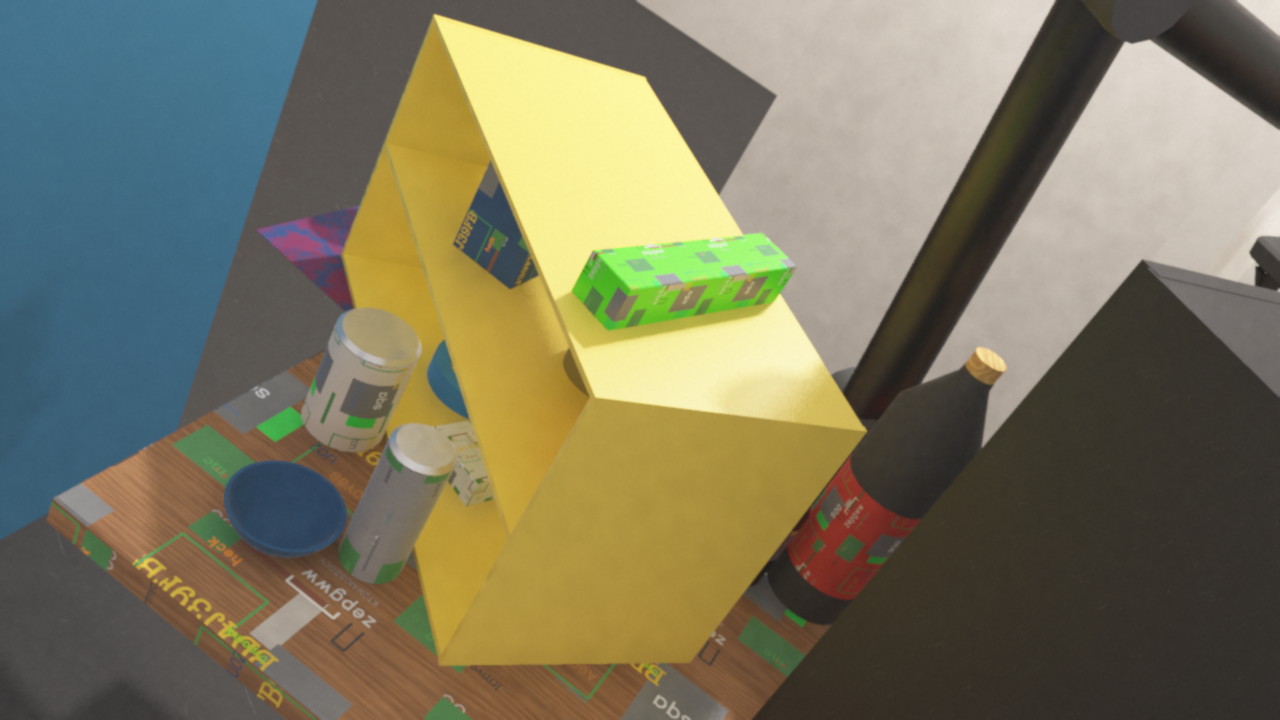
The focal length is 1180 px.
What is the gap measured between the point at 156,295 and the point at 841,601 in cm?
94.1

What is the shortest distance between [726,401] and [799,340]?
0.462 ft

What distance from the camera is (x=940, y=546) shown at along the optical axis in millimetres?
835

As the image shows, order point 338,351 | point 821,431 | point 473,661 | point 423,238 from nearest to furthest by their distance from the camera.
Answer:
point 821,431, point 473,661, point 338,351, point 423,238

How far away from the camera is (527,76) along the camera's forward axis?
42.53 inches

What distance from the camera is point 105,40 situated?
3.721 ft

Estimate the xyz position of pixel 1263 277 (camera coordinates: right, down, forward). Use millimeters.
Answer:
(729, -96, 1377)

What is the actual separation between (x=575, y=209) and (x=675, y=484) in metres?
0.24

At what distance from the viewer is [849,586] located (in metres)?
1.10

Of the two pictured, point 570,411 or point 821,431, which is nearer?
point 821,431

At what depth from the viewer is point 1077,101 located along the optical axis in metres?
0.93

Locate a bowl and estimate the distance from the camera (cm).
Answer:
[284, 508], 93.9 cm

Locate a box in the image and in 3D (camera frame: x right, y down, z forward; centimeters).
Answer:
[681,279], at (2.9, -5.7, 83.4)

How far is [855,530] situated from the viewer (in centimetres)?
106.9

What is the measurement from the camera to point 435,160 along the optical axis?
3.867 feet

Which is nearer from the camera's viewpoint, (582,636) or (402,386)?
(582,636)

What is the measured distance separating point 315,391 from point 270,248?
53.47 inches

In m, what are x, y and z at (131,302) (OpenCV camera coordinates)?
(-0.628, -0.071, 1.454)

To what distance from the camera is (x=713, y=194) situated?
42.04 inches
